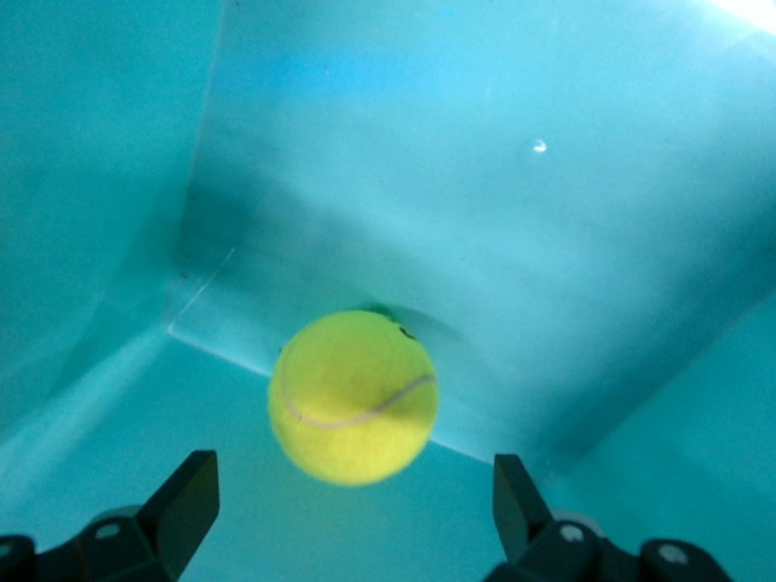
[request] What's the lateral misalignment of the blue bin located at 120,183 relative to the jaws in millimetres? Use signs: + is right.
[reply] -71
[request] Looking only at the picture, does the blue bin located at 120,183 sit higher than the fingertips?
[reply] yes
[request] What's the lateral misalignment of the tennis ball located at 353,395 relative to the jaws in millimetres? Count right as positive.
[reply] -3
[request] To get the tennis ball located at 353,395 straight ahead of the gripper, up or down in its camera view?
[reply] up
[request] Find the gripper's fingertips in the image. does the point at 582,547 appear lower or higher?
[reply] lower
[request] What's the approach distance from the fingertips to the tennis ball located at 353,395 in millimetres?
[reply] 8
